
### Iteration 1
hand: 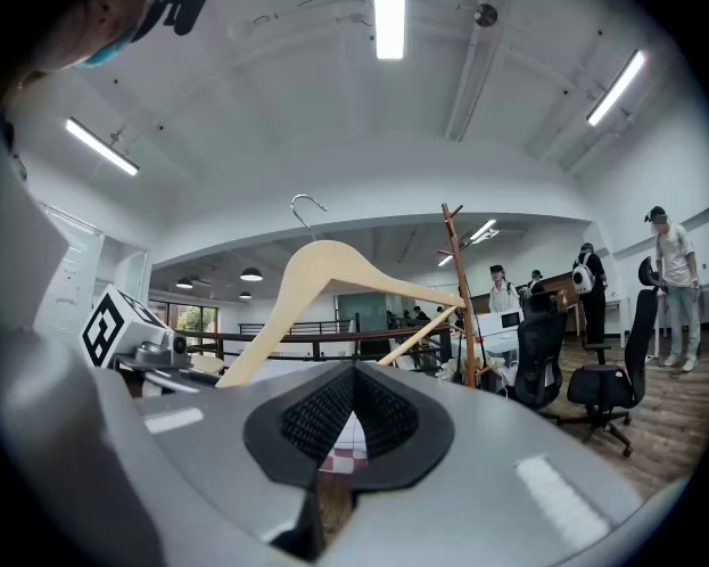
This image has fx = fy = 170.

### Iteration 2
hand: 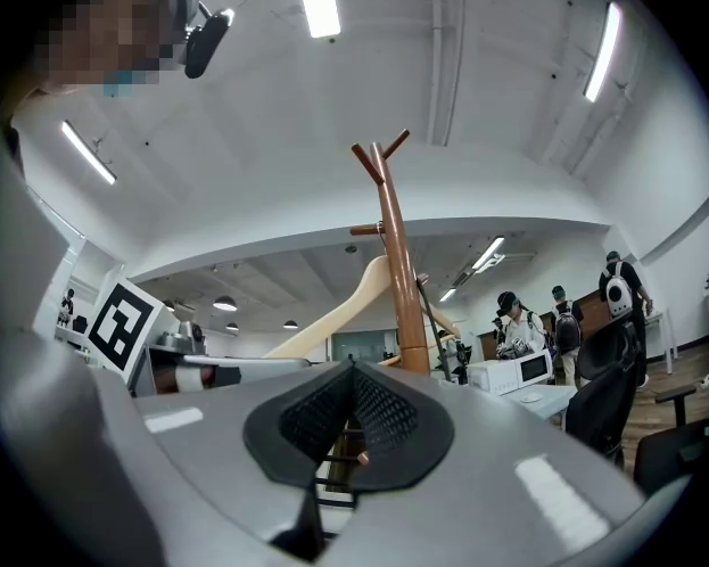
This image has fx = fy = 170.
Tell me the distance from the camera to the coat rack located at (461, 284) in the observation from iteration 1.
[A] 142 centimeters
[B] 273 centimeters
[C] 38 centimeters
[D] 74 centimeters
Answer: [D]
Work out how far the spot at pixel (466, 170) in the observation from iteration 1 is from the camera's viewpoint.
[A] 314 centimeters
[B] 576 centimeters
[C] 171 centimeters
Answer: [C]

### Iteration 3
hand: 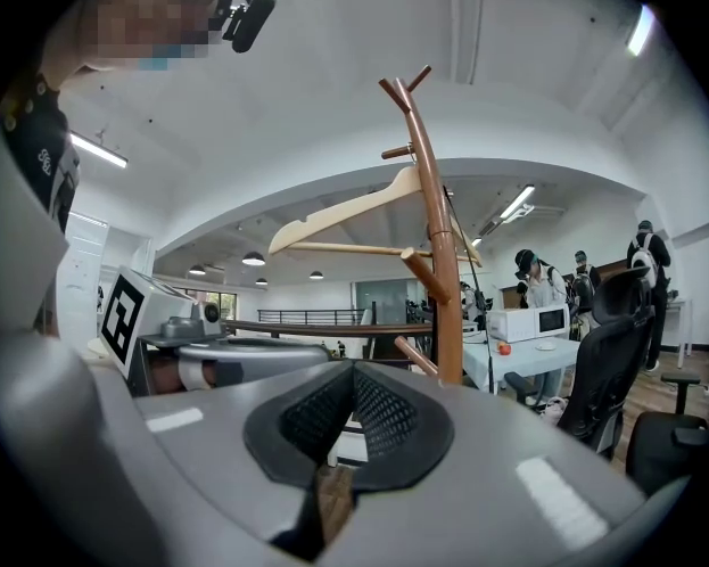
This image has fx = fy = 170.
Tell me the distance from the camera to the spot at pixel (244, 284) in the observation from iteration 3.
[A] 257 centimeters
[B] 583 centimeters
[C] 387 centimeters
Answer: [B]
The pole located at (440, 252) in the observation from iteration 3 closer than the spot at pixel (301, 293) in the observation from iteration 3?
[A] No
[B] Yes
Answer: [B]
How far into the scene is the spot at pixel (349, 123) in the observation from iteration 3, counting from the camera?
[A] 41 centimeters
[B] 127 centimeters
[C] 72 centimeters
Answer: [B]
